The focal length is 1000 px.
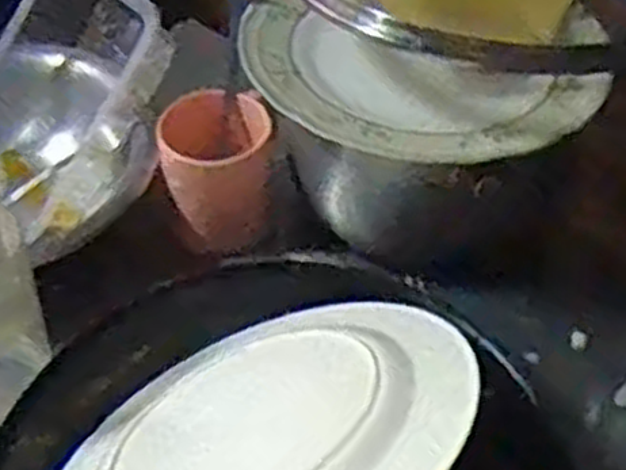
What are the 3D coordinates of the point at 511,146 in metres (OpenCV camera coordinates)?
(0.119, -0.053, 0.600)

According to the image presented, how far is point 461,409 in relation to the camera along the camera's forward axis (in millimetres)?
481

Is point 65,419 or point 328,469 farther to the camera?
point 65,419

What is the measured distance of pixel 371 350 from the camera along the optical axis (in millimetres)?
538

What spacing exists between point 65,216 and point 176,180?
3.52 inches

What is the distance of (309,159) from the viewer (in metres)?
0.71

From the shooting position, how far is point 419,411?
0.48 metres

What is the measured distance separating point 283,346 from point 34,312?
16.3cm

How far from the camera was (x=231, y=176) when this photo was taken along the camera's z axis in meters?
0.69

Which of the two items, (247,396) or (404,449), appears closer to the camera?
(404,449)

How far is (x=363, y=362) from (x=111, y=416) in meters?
0.17

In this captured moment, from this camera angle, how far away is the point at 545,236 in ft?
2.35

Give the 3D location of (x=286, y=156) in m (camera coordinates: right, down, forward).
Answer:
(-0.019, -0.056, 0.705)

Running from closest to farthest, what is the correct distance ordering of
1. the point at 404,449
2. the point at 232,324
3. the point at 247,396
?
the point at 404,449, the point at 247,396, the point at 232,324

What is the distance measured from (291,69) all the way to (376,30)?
7.2cm

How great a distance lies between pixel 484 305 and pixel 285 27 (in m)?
0.24

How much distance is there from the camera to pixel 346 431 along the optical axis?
48.3cm

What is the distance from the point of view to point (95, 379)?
60.0cm

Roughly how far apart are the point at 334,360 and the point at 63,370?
16.5cm

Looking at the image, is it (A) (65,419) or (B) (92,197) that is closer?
(A) (65,419)

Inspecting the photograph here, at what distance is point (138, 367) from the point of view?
0.62 meters

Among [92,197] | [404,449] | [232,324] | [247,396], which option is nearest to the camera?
[404,449]

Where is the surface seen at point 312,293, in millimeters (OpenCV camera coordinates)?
(0, 38, 661)
